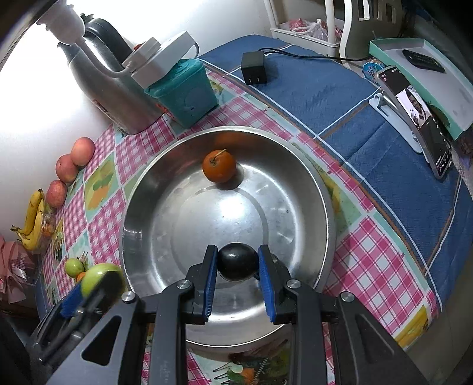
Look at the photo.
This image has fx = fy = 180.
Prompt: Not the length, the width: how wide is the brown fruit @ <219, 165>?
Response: about 3.6 centimeters

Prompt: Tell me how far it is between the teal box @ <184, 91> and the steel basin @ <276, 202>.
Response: about 18.4 centimeters

